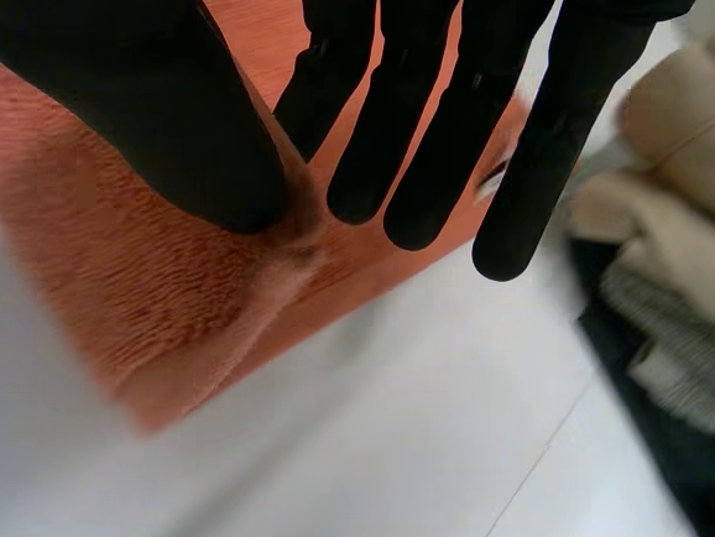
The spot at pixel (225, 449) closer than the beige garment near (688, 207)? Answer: Yes.
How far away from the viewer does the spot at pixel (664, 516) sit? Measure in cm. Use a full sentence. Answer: Relative to the camera, the spot at pixel (664, 516) sits at a depth of 28.5 cm.
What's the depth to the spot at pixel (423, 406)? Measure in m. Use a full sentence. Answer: The distance between the lens and the spot at pixel (423, 406) is 0.235 m.
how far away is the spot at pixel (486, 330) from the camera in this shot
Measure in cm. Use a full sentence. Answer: The distance from the camera to the spot at pixel (486, 330) is 26.3 cm.
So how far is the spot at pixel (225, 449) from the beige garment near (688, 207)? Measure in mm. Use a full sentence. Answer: The distance separating the spot at pixel (225, 449) and the beige garment near (688, 207) is roughly 229 mm.
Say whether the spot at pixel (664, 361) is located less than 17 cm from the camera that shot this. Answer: No.
